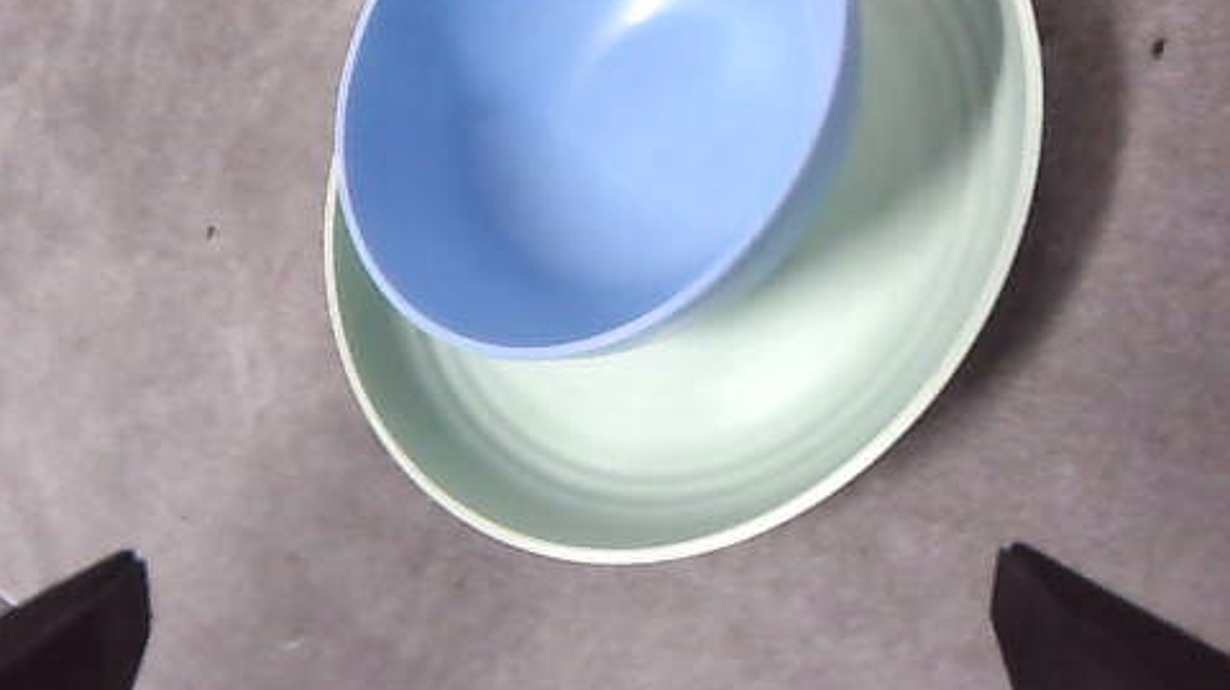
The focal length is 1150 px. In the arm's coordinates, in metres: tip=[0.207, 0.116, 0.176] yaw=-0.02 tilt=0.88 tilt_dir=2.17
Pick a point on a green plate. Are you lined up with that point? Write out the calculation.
Green plate: at (661, 451)
Going straight down, the gripper lands at: (990, 639)
Gap right in the picture ≈ -0.076 m
Gap up in the picture ≈ 0.046 m
Picture right, in the arm's axes = (cos(yaw), sin(yaw)) = (cos(-0.02), sin(-0.02)) = (1.000, -0.020)
Picture up, in the arm's axes = (-sin(yaw), cos(yaw)) = (0.020, 1.000)
Move = gap right × picture right + gap up × picture up = -0.076 × (1.000, -0.020) + 0.046 × (0.020, 1.000) = (-0.075, 0.048) m
New position = tip + move = (0.207, 0.116) + (-0.075, 0.048) = (0.132, 0.164) m
Length of the move = √((-0.075)² + 0.048²) = 0.089 m
Lined up (within 0.02 m)? 0.089 ≥ 0.02, so no
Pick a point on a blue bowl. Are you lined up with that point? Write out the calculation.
Blue bowl: at (597, 93)
Going straight down, the gripper lands at: (990, 639)
Gap right in the picture ≈ -0.090 m
Gap up in the picture ≈ 0.150 m
Picture right, in the arm's axes = (cos(yaw), sin(yaw)) = (cos(-0.02), sin(-0.02)) = (1.000, -0.020)
Picture up, in the arm's axes = (-sin(yaw), cos(yaw)) = (0.020, 1.000)
Move = gap right × picture right + gap up × picture up = -0.090 × (1.000, -0.020) + 0.150 × (0.020, 1.000) = (-0.087, 0.152) m
New position = tip + move = (0.207, 0.116) + (-0.087, 0.152) = (0.120, 0.268) m
Length of the move = √((-0.087)² + 0.152²) = 0.175 m
Lined up (within 0.02 m)? 0.175 ≥ 0.02, so no
